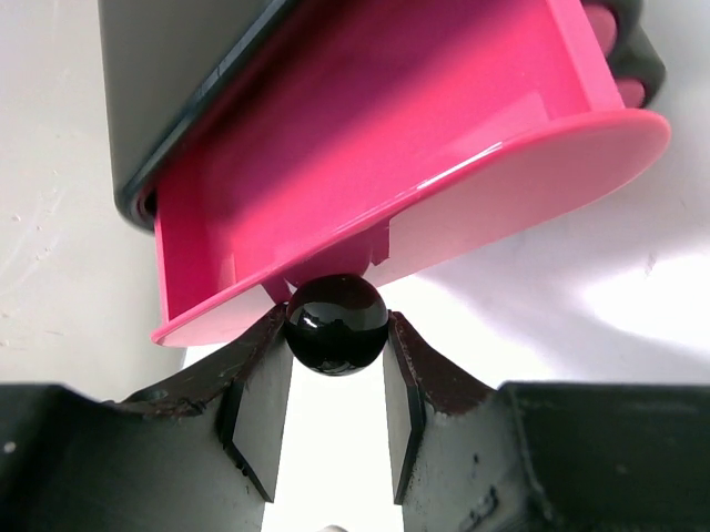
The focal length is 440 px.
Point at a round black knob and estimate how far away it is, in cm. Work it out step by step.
Location: (336, 313)
Opposite edges: (285, 325), (386, 325)
Size in the image = 386 - 285 = 101 px
Physical size ~ 2.9 cm
Depth = focal length * physical size / size in the image = 440 * 2.9 / 101 = 12.6 cm
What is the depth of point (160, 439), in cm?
4.8
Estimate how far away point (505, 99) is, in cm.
12.9
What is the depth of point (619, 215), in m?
0.22
